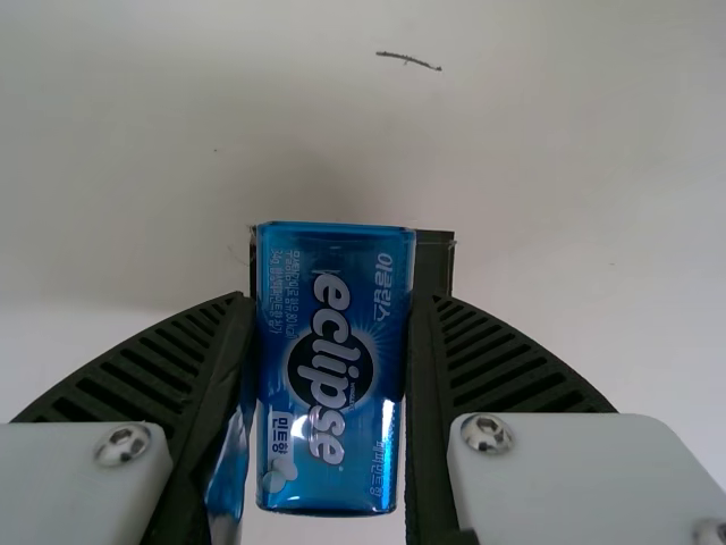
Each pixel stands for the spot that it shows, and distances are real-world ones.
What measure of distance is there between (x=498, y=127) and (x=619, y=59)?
5.1 cm

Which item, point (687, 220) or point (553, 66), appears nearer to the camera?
point (553, 66)

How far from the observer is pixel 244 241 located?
0.449 feet

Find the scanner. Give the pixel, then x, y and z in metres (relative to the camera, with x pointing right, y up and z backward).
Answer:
(437, 256), at (0.025, 0.003, -0.147)

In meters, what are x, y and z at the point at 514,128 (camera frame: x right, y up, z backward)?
(0.052, 0.047, -0.151)

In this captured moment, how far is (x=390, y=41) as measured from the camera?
0.137 meters

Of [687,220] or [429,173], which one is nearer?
[429,173]

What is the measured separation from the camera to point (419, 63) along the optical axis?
140 mm

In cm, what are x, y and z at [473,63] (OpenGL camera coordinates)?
(3.6, 6.6, -14.4)

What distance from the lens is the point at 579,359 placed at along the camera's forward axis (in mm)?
170

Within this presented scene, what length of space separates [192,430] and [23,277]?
0.088m

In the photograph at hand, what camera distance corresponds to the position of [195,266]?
134 millimetres

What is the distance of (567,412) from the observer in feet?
0.256

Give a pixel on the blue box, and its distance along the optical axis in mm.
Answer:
(329,375), 111 mm

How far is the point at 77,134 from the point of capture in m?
0.122

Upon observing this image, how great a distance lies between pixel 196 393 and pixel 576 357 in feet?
0.471

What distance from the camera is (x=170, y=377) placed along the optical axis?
3.41 inches

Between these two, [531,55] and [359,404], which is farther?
[531,55]

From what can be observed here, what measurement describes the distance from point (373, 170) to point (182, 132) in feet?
0.192
